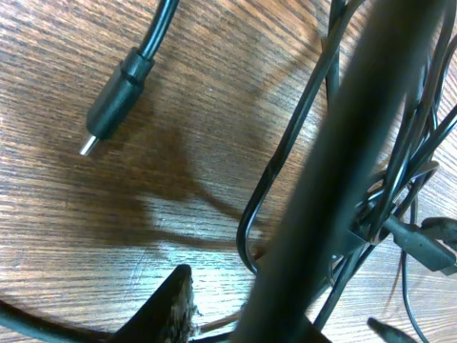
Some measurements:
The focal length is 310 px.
Question: Length of the small plug located at column 117, row 98, in inches?
Answer: Probably 1.2 in.

